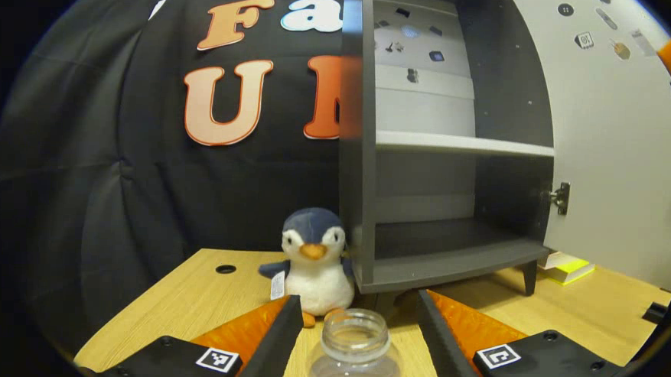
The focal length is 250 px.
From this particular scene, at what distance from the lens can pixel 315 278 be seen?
0.362 metres

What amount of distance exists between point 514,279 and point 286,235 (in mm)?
493

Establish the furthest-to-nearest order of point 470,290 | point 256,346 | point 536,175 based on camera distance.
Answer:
point 470,290 → point 536,175 → point 256,346

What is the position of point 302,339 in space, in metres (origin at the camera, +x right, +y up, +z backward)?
(-0.058, -0.272, -0.320)

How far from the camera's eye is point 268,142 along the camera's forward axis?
66.0cm

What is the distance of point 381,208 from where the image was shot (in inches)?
20.89

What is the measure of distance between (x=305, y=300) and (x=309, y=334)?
7.0 centimetres

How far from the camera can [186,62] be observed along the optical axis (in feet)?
2.056

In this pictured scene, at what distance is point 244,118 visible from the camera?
2.131 ft

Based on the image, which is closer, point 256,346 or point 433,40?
point 256,346

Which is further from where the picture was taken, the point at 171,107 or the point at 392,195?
the point at 171,107

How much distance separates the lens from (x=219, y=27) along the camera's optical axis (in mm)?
622

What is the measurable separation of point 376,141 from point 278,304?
0.212m

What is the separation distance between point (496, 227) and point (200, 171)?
803mm

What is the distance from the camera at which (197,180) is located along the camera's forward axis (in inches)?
26.17

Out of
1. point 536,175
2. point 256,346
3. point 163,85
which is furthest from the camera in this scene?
point 163,85

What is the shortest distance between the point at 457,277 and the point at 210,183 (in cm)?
68.1

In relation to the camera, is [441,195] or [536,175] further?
[441,195]

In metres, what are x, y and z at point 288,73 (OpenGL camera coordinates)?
(-0.145, 0.388, -0.644)

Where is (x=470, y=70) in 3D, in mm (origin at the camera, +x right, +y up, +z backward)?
(360, 369, -521)

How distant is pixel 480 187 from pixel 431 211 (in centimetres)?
14.4

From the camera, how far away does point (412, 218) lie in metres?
0.536

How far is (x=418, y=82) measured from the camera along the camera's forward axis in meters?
0.510
